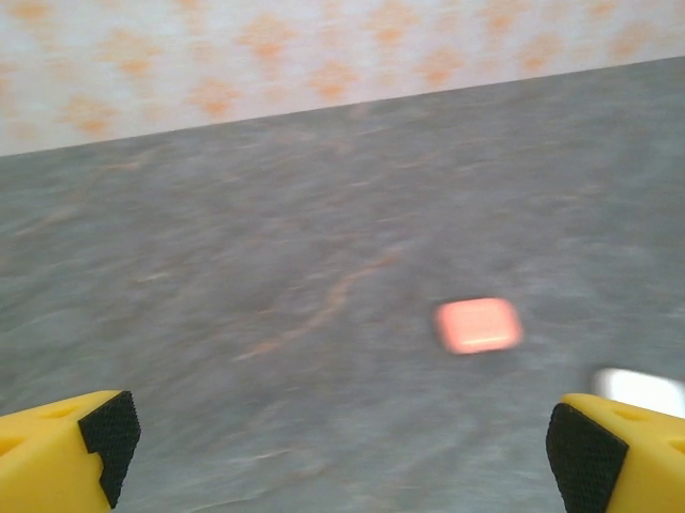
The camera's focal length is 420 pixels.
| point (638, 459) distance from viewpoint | 6.7 cm |
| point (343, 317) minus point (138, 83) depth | -9.7 cm |
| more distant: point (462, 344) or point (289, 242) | point (289, 242) |
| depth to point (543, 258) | 40.5 cm |
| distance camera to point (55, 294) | 37.8 cm |
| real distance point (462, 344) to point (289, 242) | 18.7 cm |
